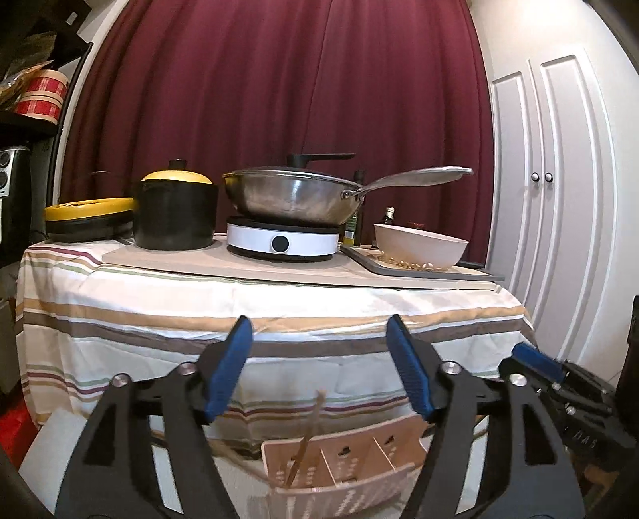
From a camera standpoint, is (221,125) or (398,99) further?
(398,99)

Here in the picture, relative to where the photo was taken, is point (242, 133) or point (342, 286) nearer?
point (342, 286)

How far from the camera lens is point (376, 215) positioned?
0.894 m

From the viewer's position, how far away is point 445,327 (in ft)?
1.272

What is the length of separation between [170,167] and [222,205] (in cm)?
27.2

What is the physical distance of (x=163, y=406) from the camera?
0.053m

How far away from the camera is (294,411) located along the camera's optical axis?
367 millimetres

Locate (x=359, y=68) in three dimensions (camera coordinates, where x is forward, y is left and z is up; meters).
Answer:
(0.724, -0.153, 0.723)

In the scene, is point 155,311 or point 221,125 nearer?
point 155,311

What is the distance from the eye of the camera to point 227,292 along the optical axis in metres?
0.358

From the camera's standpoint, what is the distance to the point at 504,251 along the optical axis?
835mm

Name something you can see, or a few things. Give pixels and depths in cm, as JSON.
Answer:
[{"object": "striped cloth", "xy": [120, 304], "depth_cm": 28.6}, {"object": "black pot", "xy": [175, 215], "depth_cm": 44.1}, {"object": "chopstick", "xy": [307, 439], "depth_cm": 19.3}, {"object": "bowl", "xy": [419, 248], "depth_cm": 45.7}, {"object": "steel pan", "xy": [296, 195], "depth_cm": 41.5}, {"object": "pink basket", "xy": [347, 467], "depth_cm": 22.4}]

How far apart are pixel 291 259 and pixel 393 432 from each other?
1.142ft

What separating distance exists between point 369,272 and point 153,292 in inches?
15.29

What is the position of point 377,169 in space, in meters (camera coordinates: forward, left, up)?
(0.859, -0.216, 0.331)

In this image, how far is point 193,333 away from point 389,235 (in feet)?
1.340

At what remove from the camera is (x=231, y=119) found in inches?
28.85

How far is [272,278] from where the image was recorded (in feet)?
1.325
